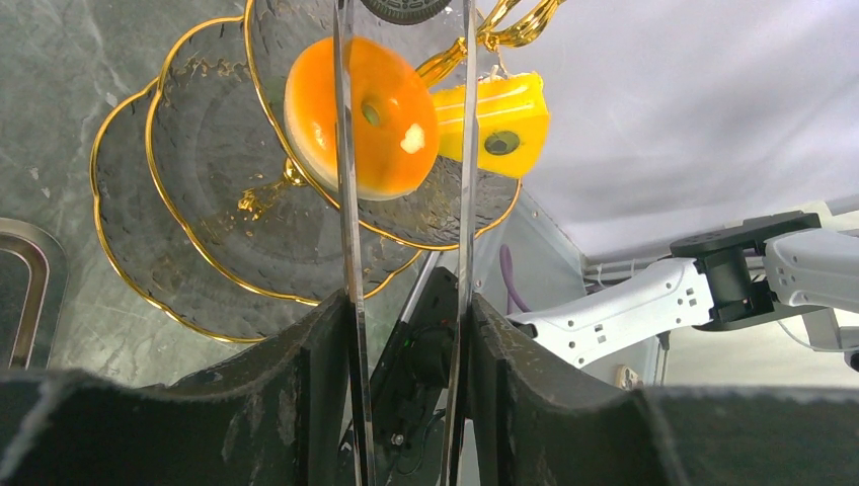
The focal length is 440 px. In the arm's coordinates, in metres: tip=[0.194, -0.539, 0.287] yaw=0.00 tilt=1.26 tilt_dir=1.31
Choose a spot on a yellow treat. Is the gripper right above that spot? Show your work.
Yellow treat: at (511, 103)
Spot straight below the gripper: (214, 336)
Gap right in the image ~ 0.048 m
Gap up in the image ~ 0.093 m
Image right, in the arm's axes = (cos(yaw), sin(yaw)) = (cos(0.00), sin(0.00)) = (1.000, 0.000)
Image up, in the arm's axes = (-sin(yaw), cos(yaw)) = (0.000, 1.000)
Move = gap right * image right + gap up * image up = 0.048 * (1.000, 0.000) + 0.093 * (0.000, 1.000) = (0.048, 0.093) m
Target = tip + move = (0.194, -0.539) + (0.048, 0.093) = (0.242, -0.446) m
Distance to move = sqrt(0.048**2 + 0.093**2) = 0.105 m
Lined up (within 0.02 m)? 0.105 >= 0.02, so no
